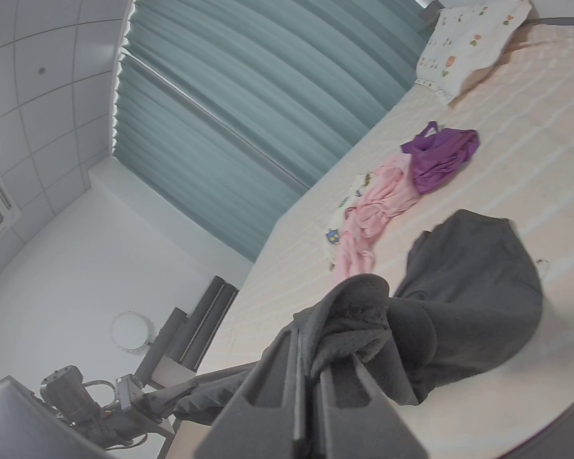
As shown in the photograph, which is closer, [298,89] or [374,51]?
[374,51]

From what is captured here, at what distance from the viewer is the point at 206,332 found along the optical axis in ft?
7.82

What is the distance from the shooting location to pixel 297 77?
4.516 feet

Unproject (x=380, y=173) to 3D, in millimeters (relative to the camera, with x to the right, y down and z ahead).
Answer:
(223, -132, 474)

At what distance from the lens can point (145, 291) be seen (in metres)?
2.43

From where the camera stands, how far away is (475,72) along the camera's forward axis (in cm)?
37.4

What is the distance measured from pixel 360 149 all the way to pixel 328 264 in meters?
0.78

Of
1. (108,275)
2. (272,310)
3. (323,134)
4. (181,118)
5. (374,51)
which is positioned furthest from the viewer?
(108,275)

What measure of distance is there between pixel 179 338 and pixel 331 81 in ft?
9.54

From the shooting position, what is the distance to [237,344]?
853 millimetres

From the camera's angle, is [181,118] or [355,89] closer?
[355,89]

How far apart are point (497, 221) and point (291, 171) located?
1858 mm

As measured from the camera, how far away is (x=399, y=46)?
102.4cm

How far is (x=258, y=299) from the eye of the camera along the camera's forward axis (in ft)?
3.30

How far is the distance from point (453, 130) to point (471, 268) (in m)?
0.34

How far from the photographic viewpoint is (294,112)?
61.87 inches

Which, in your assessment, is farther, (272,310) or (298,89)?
(298,89)

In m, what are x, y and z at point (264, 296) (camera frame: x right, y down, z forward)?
(-0.103, 0.303, 0.957)

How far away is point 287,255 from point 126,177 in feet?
9.68

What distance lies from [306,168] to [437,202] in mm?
1612

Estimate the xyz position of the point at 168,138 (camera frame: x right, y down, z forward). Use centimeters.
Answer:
(-135.5, -100.3, 213.4)

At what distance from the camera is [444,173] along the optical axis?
0.36 m

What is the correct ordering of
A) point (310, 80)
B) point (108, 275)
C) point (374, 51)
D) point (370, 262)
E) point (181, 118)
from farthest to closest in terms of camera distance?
point (108, 275), point (181, 118), point (310, 80), point (374, 51), point (370, 262)
